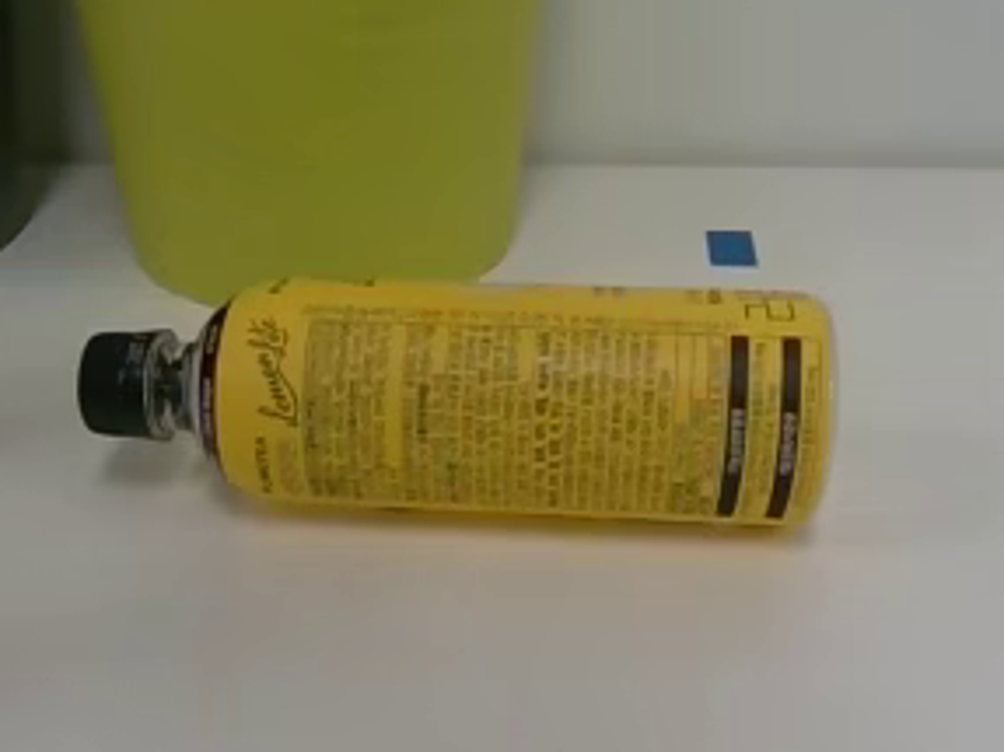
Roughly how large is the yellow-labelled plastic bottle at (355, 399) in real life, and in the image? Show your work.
Real size ≈ 20.5 cm
Endpoints: (78, 392), (830, 411)
Size in pixels = sqrt((830 - 78)^2 + (411 - 392)^2) = 752 px
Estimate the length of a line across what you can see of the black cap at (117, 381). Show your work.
Real size ≈ 2.9 cm
Endpoints: (117, 334), (117, 435)
Size in pixels = 435 - 334 = 101 px
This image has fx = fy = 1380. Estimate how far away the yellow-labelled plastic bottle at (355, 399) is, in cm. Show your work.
Distance = focal length * real size / size in pixels = 1380 * 20.5 / 752 = 37.6 cm
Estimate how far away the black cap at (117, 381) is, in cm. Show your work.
Distance = focal length * real size / size in pixels = 1380 * 2.9 / 101 = 39.6 cm
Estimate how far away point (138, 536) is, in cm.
38.8
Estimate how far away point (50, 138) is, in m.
0.655
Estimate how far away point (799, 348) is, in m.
0.352
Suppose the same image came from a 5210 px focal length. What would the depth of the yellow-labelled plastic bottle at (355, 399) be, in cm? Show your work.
Distance = focal length * real size / size in pixels = 5210 * 20.5 / 752 = 142.0 cm
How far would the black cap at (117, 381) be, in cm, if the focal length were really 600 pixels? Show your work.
Distance = focal length * real size / size in pixels = 600 * 2.9 / 101 = 17.2 cm
